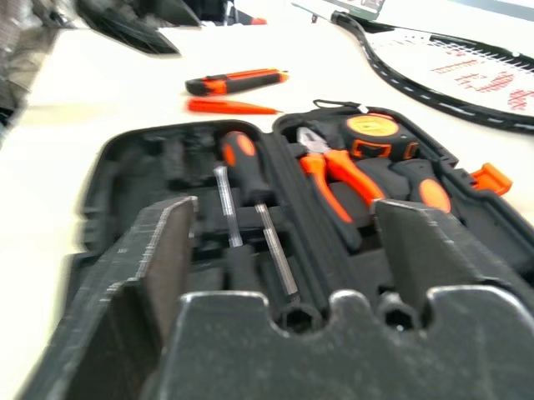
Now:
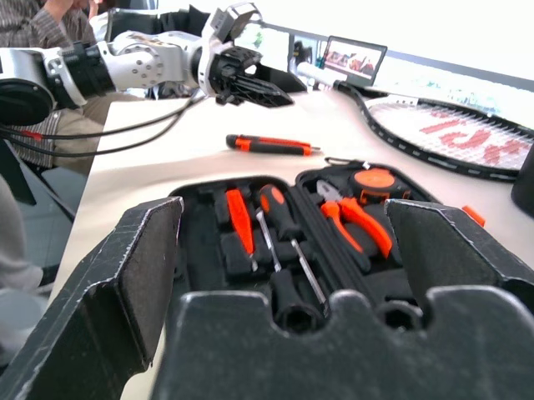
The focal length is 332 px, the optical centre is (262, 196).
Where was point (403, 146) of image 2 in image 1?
[410, 88]
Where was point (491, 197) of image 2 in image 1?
[515, 150]
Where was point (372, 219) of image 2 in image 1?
[366, 178]
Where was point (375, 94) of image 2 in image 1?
[379, 28]
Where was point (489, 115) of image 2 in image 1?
[515, 54]
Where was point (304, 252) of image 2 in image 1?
[273, 220]
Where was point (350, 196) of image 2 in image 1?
[341, 147]
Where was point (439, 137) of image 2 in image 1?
[454, 78]
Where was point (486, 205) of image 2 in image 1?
[509, 161]
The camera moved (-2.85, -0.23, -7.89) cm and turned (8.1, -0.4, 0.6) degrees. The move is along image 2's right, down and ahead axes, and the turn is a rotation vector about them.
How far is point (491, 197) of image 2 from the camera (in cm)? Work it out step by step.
Same point in image 1: (515, 150)
Lens distortion: small
With the camera's turn undone = (515, 150) rotated by (-8.1, 0.4, -0.6) degrees = (516, 194)
Shift in x = 516 - 491 = 25 px
Pixels from centre = 516 - 262 = 254 px
Depth = (focal length * move right - pixels from centre * move ahead) / shift = (332 * (-2.85) - 254 * (-7.89)) / 25 = (-946.2 - (-2004.06)) / 25 = 1057.86 / 25 = 42.3 cm
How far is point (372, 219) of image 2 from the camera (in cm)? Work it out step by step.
Same point in image 1: (366, 178)
Lens distortion: small
With the camera's turn undone = (366, 178) rotated by (-8.1, 0.4, -0.6) degrees = (369, 224)
Shift in y = 224 - 219 = 5 px, too small to triangulate
Depth: about 33.4 cm
